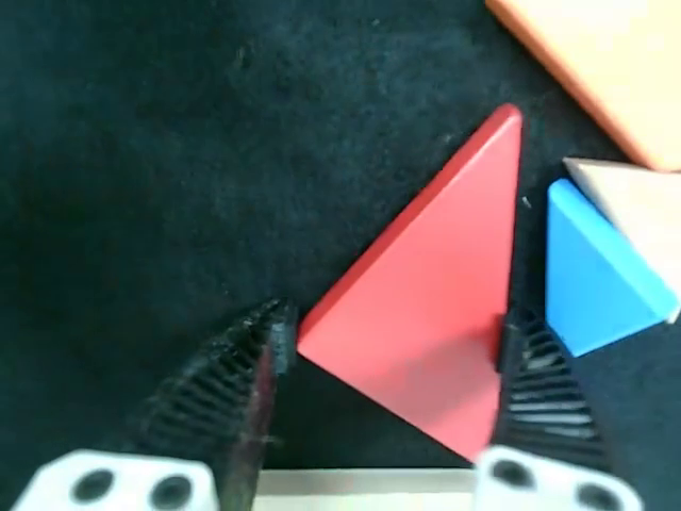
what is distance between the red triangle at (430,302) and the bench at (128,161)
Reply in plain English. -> The bench at (128,161) lies at a distance from the red triangle at (430,302) of about 78mm.
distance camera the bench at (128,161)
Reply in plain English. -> The camera sees the bench at (128,161) at a depth of 107mm.
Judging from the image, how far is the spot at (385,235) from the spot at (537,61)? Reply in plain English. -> distance from the spot at (385,235) to the spot at (537,61) is roughly 51mm
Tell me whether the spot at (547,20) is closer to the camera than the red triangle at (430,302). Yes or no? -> Yes.
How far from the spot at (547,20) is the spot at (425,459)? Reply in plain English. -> The straight-line distance between the spot at (425,459) and the spot at (547,20) is 120mm.
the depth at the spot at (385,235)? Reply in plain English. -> The spot at (385,235) has a depth from the camera of 117mm.
